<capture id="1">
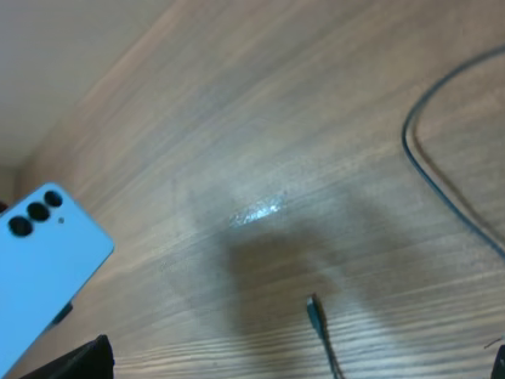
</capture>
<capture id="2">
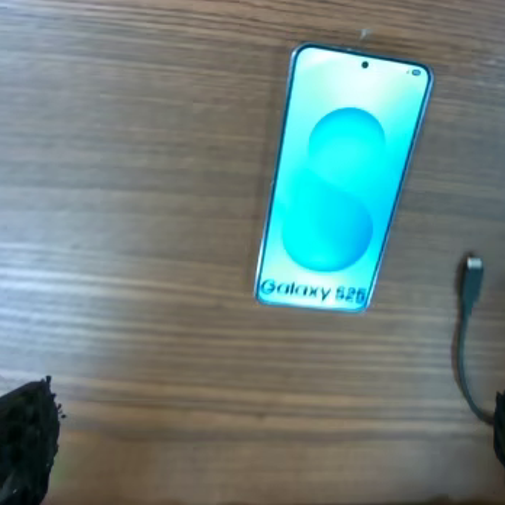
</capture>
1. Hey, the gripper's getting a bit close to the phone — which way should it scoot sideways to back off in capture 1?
Right.
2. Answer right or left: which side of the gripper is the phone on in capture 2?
Right.
